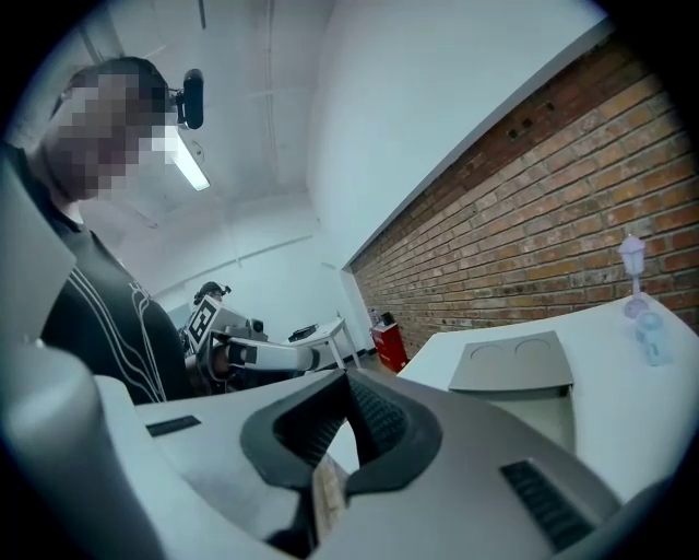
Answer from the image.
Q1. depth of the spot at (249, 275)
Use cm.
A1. 208.7

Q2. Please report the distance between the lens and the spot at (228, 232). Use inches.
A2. 81.9

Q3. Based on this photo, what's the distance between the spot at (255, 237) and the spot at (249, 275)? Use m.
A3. 0.560

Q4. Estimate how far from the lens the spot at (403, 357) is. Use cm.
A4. 169.2

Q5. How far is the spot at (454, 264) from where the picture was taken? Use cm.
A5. 83.5

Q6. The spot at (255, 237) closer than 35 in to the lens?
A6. no

